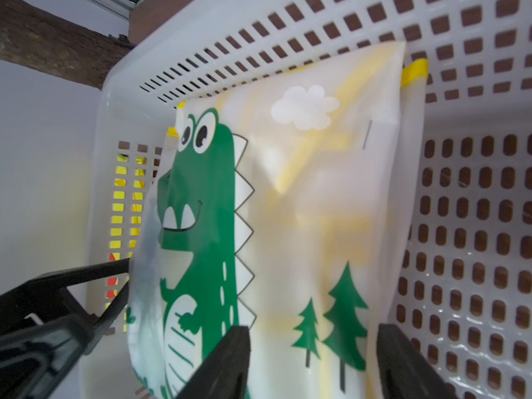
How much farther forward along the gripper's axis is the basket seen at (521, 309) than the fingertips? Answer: About 2.6 centimetres
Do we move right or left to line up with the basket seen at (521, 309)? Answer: Right
